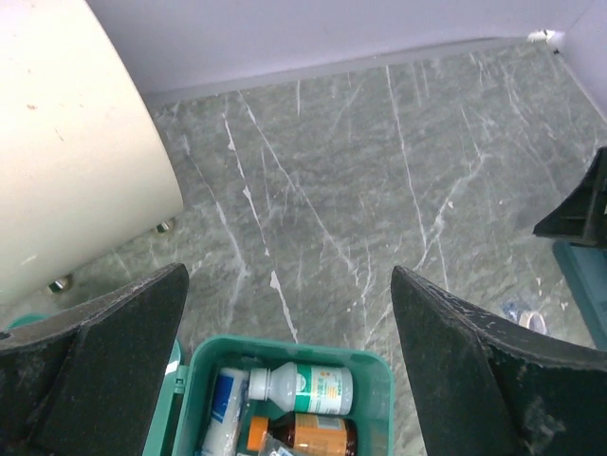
Tell me the sideways offset of the orange cap at (258,429) relative to the end effector. In centimetres, please.

Maybe 4.2 cm left.

How far should the end effector advance along its axis to be level with the white bottle at (321,389) (centimetres)?

I'd say 2.9 cm.

Give the horizontal offset in the image from the fingertips to the amber bottle at (313,434). In centimetres, please.

Should be 0.9 cm right.

Which way to the white bottle at (321,389) from the tool tip, left or right?

It's right for the white bottle at (321,389).

From the tips of the fingers, how far forward along the approach axis is the green label at (304,370) (centimetres)?

Still 4.6 cm.

